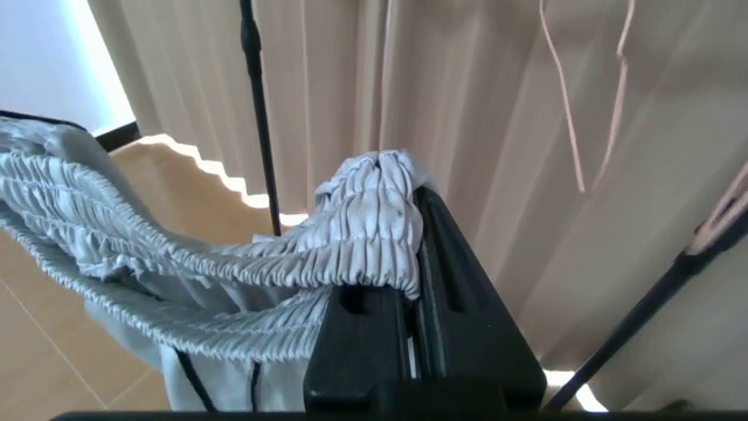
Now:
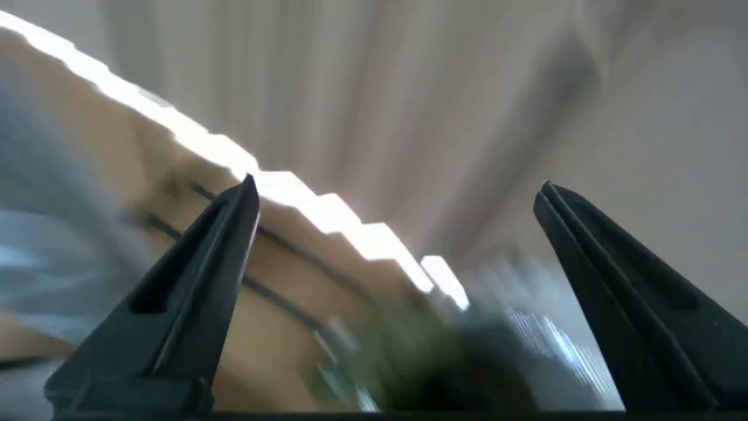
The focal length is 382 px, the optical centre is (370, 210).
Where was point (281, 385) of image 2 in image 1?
out of view
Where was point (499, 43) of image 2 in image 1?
[624, 156]
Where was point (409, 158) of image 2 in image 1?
[527, 261]
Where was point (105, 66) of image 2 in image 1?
[244, 183]
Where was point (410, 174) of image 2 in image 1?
[529, 277]
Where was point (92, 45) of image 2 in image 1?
[236, 168]
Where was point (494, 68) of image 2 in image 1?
[620, 178]
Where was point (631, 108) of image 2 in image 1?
out of view
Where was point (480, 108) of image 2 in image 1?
[606, 215]
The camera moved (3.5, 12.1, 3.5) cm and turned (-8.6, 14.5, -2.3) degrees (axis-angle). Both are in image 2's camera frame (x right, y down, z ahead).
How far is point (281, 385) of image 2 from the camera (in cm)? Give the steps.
In image 1: out of view, so can't triangulate
Depth by eye ~ 84.2 cm
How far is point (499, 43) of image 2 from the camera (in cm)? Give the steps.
In image 1: (624, 156)
Lens distortion: small
With the camera's turn undone = (624, 156) rotated by (8.6, -14.5, 2.3) degrees = (510, 114)
Shift in y = 114 - 43 = 71 px
Pixels from centre = 114 - 210 = -96 px
Depth = (focal length * move down - pixels from centre * move ahead) / shift = (382 * 12.1 - (-96) * 3.5) / 71 = (4622.2 - (-336)) / 71 = 4958.2 / 71 = 69.8 cm
